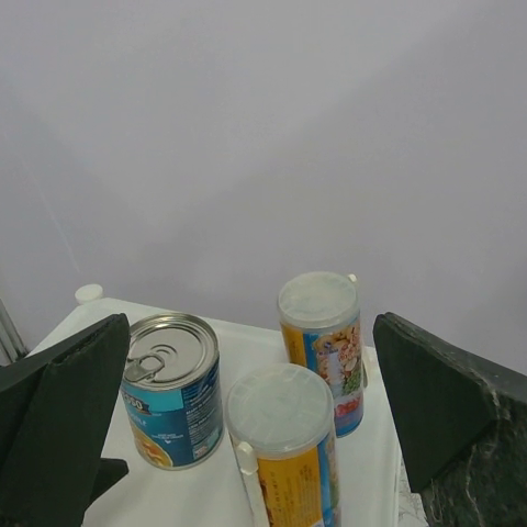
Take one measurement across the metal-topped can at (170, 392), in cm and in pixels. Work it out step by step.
Physical size: about 13.2 cm
Opposite edges: (166, 314), (175, 469)
Size in pixels = sqrt((175 - 166)^2 + (469 - 314)^2) = 155 px
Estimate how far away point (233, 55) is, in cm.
48.7
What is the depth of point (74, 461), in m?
0.105
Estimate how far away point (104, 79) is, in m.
0.545
